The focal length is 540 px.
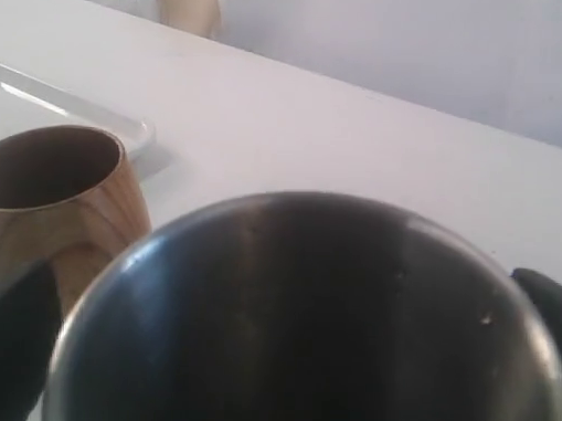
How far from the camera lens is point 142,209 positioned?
24.7 centimetres

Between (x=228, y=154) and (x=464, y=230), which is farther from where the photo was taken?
(x=228, y=154)

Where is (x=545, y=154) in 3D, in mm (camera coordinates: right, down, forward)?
(180, -39, 373)

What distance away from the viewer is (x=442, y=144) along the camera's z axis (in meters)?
0.387

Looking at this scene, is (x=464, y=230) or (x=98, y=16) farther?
(x=98, y=16)

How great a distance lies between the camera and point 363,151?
0.381 m

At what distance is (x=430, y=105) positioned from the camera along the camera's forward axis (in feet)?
1.526

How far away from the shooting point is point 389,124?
0.414 meters

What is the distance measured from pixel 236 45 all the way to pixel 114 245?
15.89 inches

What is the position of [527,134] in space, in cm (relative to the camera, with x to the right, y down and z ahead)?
(19.0, -5.9, 42.2)

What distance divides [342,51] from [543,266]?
0.289 m

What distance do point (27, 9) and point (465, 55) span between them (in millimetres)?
554

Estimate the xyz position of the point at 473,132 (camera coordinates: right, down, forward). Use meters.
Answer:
(0.141, -0.058, 0.401)

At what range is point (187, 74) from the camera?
1.654 feet

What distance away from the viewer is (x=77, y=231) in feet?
0.716

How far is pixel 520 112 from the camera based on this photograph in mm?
419

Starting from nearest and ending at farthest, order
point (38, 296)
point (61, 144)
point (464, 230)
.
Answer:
point (38, 296), point (61, 144), point (464, 230)

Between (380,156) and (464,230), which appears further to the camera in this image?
(380,156)

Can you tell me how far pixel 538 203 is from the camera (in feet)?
1.075

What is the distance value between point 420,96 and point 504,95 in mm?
70

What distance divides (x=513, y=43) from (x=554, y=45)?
2.8 cm

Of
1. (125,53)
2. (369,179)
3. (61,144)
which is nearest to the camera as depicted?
(61,144)

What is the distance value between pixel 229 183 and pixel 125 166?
0.413 ft
